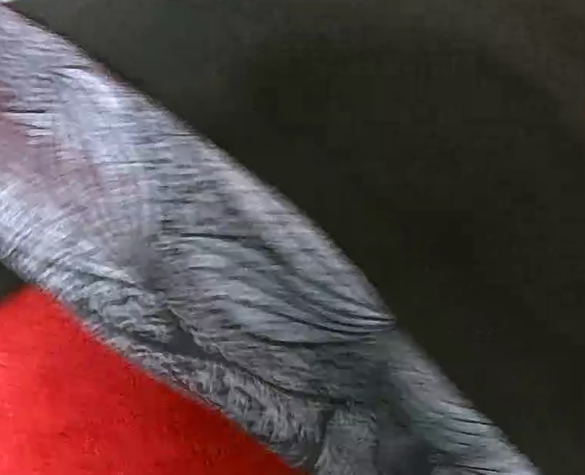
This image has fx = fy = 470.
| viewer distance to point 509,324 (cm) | 11.7 |
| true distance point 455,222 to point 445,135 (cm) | 2.8 |
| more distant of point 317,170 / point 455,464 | point 317,170 |
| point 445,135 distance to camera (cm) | 13.5 |
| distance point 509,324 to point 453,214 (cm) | 3.4 |
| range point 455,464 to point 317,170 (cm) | 8.5 |
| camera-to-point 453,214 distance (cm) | 12.7 |
